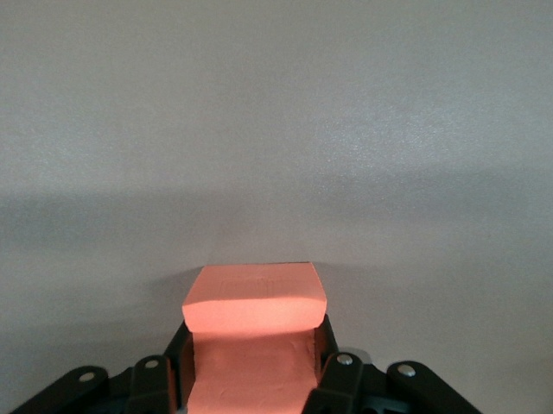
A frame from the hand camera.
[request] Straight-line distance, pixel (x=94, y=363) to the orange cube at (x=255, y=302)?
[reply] 5.0in
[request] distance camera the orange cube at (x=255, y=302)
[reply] 5.4in
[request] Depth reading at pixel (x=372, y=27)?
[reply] 7.5in
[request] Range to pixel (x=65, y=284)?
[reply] 7.4in
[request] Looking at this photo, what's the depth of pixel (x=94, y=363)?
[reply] 7.6in
